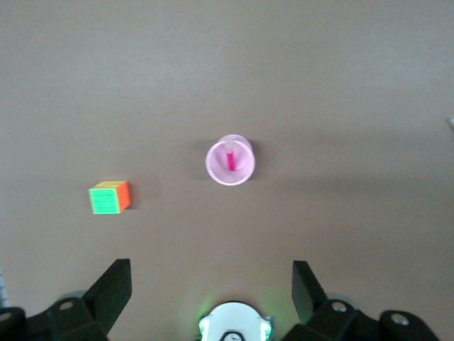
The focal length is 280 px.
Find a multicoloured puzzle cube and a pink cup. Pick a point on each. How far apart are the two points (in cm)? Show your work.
Multicoloured puzzle cube: pixel (109, 197), depth ≈ 60.3 cm
Pink cup: pixel (221, 173), depth ≈ 57.2 cm
Difference across the image ≈ 25.3 cm
Depth difference = 60.3 - 57.2 = 3.1 cm
Total distance = √(difference across the image² + depth difference²) = √(25.3² + 3.1²) = 25.5 cm
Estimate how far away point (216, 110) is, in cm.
59.5
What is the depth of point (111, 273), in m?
0.13
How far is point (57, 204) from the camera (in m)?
0.68
